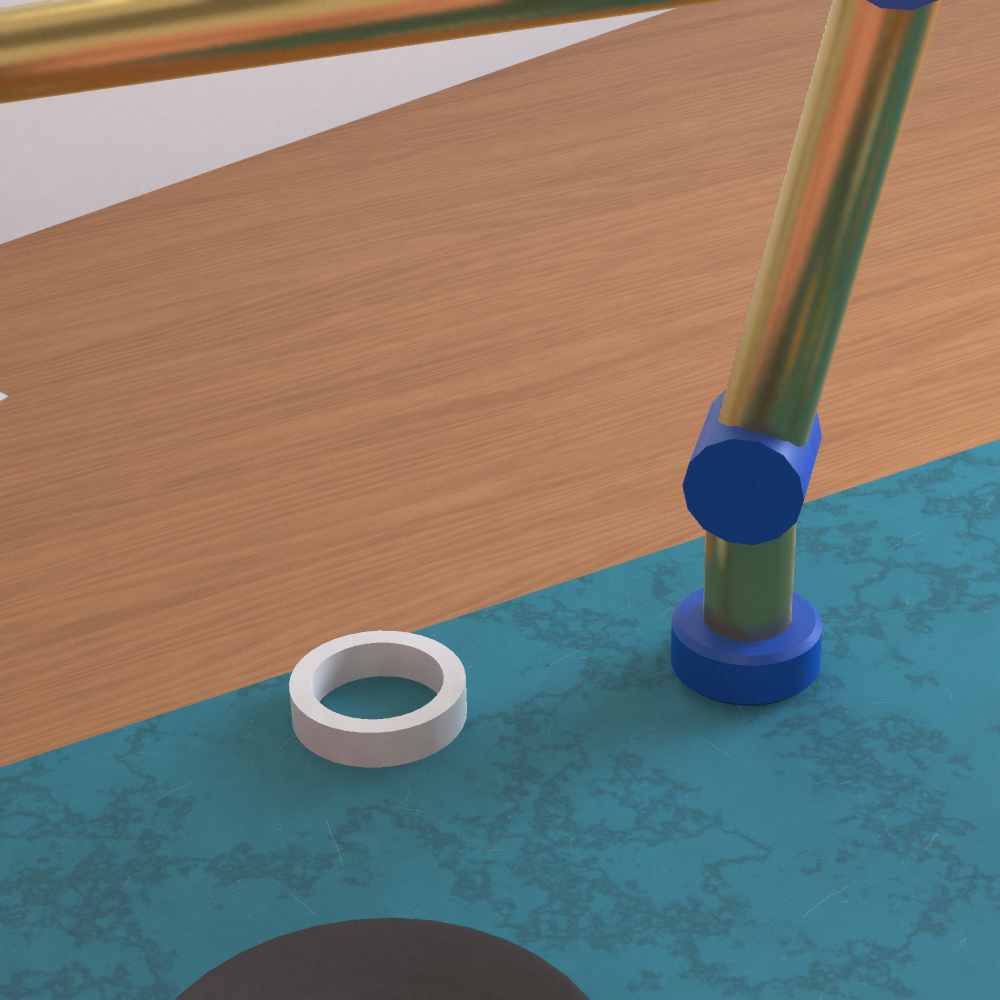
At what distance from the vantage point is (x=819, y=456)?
276.3 cm

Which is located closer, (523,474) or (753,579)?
(753,579)

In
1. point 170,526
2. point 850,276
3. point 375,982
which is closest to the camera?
point 375,982

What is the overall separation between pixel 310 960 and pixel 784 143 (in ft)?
9.08

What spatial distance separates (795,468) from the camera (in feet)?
3.94

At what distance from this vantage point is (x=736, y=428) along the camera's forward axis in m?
1.21

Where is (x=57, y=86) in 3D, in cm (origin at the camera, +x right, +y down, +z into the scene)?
(-24.2, -22.7, 121.6)

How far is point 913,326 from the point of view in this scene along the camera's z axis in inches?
120.88

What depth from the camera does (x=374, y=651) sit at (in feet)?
4.28

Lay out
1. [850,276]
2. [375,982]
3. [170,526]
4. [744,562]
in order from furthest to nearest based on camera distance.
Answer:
[170,526] → [744,562] → [850,276] → [375,982]

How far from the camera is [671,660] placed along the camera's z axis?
1.31 m

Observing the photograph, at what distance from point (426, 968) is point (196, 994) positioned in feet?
0.36

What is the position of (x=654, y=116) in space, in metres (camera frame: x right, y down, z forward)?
(0.264, -0.654, 3.786)

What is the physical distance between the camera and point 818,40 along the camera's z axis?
4103mm

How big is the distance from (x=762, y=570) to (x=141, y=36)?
449 mm

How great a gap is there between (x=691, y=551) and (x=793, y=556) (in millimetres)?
166

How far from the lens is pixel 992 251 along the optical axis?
129.10 inches

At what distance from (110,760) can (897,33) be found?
0.58m

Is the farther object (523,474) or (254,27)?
(523,474)

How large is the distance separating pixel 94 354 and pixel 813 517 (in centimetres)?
177.9

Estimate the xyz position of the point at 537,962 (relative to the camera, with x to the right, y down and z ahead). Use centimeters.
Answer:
(1.8, 22.2, 106.7)

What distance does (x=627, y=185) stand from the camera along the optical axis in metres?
3.53
